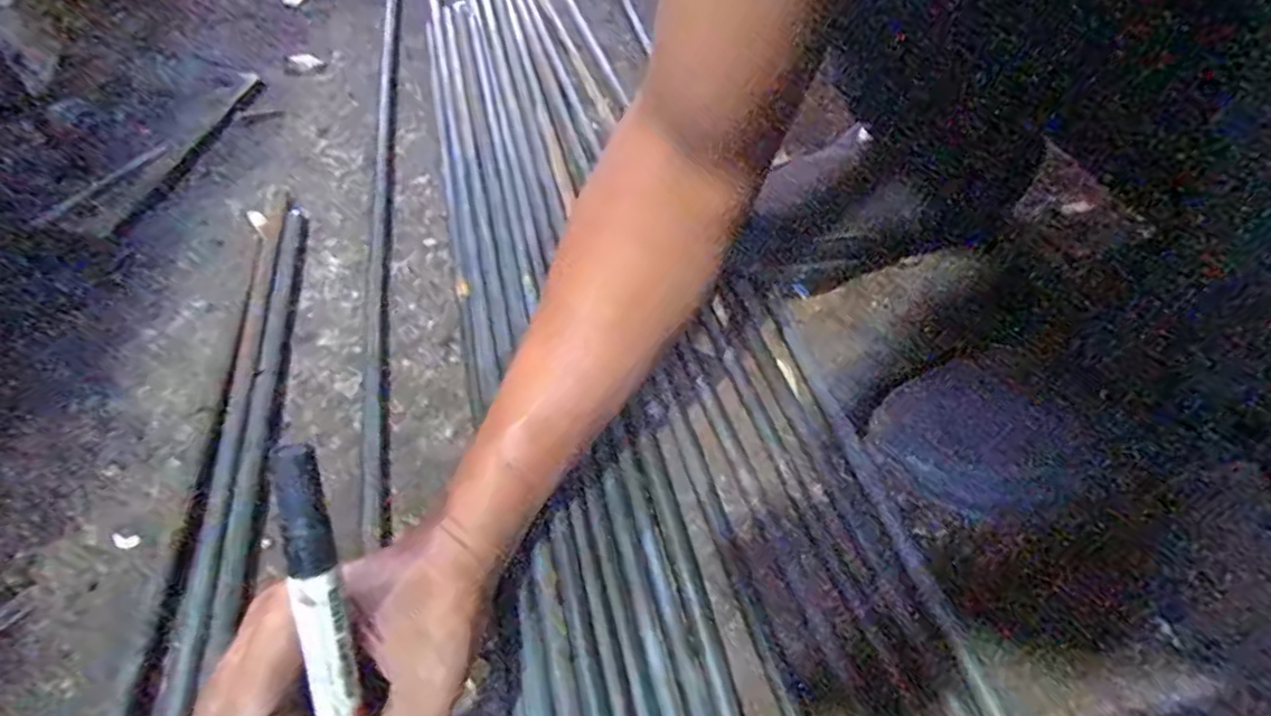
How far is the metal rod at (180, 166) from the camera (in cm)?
52.1
